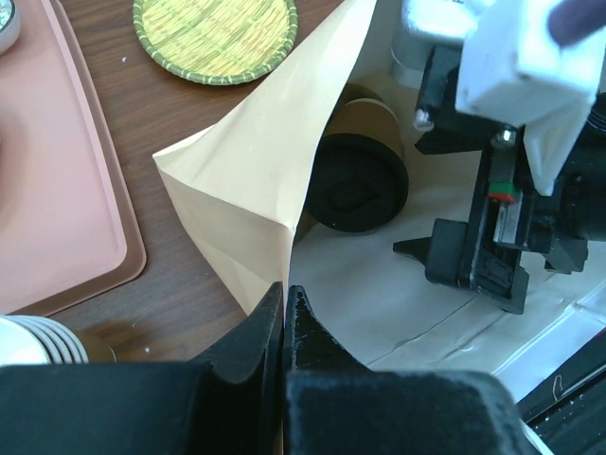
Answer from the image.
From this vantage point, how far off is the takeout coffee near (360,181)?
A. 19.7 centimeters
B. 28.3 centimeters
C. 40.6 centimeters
B
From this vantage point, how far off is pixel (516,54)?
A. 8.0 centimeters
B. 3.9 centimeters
A
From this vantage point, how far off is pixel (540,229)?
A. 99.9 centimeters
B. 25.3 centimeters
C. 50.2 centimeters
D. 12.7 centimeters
D
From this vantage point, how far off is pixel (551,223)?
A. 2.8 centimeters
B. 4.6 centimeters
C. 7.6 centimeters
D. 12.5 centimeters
D
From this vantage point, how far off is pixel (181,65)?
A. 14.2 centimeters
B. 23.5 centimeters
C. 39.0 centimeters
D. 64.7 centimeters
C
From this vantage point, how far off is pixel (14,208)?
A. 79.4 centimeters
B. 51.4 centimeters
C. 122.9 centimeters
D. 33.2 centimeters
D
